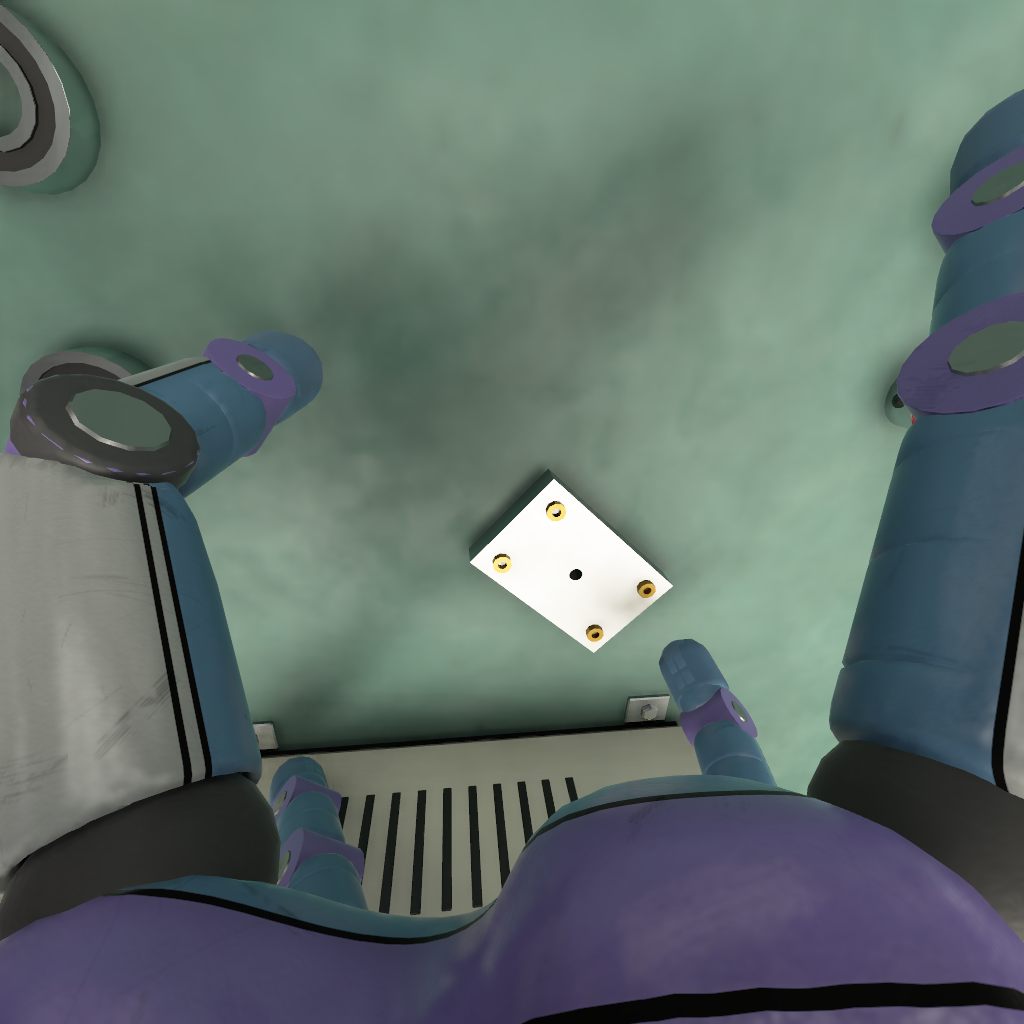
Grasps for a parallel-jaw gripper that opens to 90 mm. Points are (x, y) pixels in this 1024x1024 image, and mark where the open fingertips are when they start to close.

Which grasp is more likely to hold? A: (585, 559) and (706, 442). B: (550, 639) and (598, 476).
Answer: B

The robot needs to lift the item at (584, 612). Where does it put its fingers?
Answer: [[516, 613], [630, 508]]

